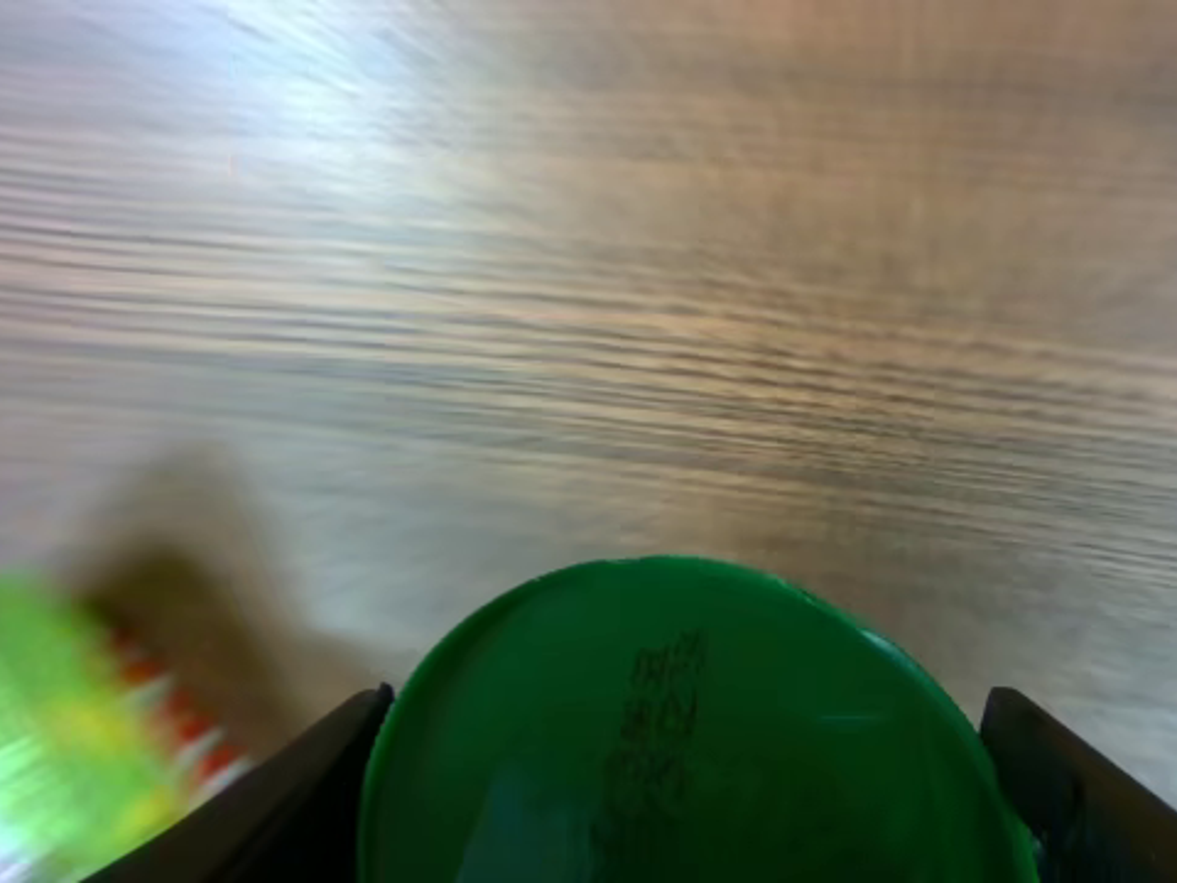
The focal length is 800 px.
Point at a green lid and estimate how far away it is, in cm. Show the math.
Position in the image: (658, 724)
Edge pixels: (388, 719), (964, 719)
Size in the image = 964 - 388 = 576 px
Real size ≈ 5.6 cm
Depth = focal length * real size / size in the image = 800 * 5.6 / 576 = 7.8 cm
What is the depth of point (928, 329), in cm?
14.0
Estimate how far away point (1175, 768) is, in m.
0.16
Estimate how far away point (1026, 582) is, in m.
0.15
